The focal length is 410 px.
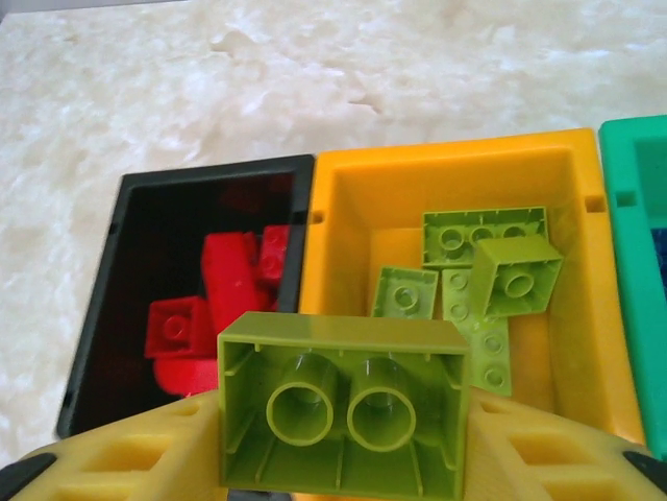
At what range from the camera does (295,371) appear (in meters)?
0.083

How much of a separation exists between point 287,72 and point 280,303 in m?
0.227

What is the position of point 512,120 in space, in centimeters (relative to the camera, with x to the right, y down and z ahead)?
(11.3, -8.5, 25.9)

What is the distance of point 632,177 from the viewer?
5.98 inches

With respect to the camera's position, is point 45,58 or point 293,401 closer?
point 293,401

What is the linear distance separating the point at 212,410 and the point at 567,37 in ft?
1.014

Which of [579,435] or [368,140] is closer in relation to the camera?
[579,435]

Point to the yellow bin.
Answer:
(343, 198)

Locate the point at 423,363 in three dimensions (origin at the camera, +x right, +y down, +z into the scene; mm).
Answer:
(19, 23, 85)

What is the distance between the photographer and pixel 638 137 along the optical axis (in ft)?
0.511

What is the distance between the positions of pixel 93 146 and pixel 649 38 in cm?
43.7

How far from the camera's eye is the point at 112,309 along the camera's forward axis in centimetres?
21.7

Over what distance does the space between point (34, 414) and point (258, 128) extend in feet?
0.893

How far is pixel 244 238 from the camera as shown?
0.233 metres

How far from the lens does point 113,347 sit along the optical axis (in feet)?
0.711

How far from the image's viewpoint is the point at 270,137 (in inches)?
12.40

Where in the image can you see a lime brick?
[341,401]

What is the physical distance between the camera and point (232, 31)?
36.8cm

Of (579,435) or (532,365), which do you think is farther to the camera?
(532,365)
